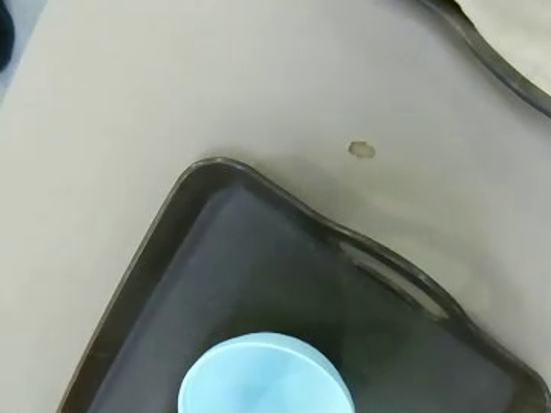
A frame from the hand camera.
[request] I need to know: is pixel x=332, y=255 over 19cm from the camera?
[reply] yes
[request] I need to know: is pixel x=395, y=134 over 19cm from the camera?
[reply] yes
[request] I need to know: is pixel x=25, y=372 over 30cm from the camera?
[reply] yes
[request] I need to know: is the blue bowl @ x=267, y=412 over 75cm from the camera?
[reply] no
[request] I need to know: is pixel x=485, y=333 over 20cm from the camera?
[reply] yes
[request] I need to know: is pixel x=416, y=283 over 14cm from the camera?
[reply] yes
